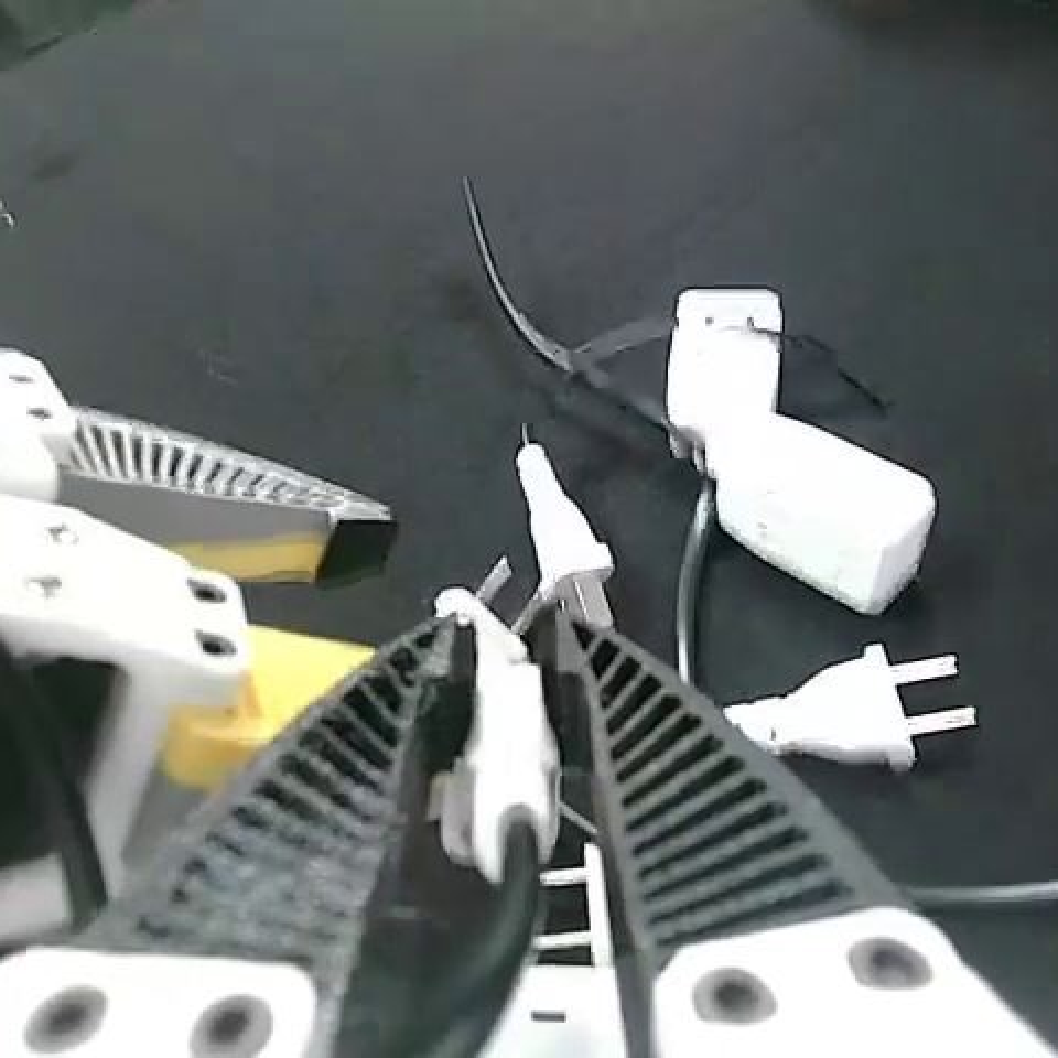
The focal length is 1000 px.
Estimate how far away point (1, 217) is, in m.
0.431
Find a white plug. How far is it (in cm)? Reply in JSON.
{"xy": [843, 717], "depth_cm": 21.8}
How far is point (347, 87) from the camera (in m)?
0.457
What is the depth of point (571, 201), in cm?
37.4
